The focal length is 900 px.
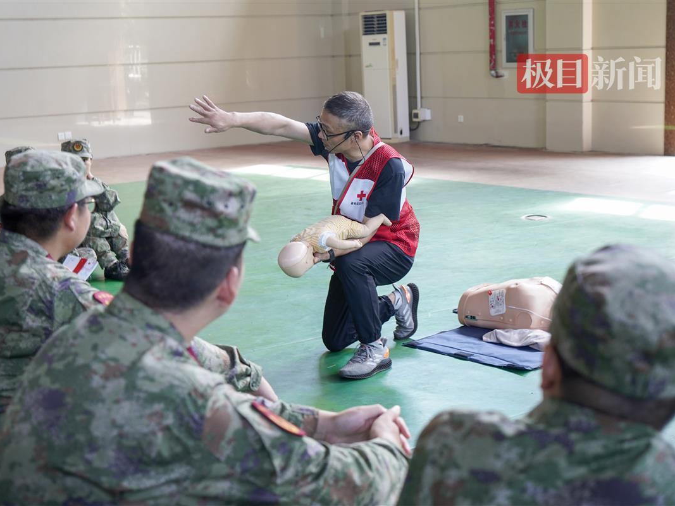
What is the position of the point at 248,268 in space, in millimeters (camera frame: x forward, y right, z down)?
(6863, -681, 118)

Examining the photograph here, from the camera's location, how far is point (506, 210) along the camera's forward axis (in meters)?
8.60

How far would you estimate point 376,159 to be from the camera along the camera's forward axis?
15.0 feet

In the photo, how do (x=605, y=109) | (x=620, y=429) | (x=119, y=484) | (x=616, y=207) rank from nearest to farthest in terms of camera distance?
(x=620, y=429) < (x=119, y=484) < (x=616, y=207) < (x=605, y=109)

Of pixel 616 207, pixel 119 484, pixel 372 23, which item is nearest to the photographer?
pixel 119 484

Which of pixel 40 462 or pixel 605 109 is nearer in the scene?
pixel 40 462

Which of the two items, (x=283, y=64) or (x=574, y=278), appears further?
(x=283, y=64)

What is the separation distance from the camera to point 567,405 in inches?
59.1

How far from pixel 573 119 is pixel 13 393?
11.1 m

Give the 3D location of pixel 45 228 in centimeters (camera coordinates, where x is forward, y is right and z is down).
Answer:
(280, -91, -8)

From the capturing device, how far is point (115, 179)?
11.7 meters

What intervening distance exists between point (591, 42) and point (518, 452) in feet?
39.1

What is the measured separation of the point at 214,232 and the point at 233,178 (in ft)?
0.44

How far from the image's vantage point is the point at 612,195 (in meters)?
9.14

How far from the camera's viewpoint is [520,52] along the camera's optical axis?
13331 mm

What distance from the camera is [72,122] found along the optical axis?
45.8ft

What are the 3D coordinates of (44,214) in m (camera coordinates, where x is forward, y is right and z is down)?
(2.78, -0.91, -0.12)

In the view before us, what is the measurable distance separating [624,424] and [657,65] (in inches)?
447

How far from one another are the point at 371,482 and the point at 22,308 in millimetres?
1260

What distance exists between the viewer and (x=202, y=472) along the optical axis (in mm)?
1748

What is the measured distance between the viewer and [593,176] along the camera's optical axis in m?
10.5

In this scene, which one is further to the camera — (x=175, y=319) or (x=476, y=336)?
(x=476, y=336)

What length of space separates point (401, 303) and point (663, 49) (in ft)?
27.4
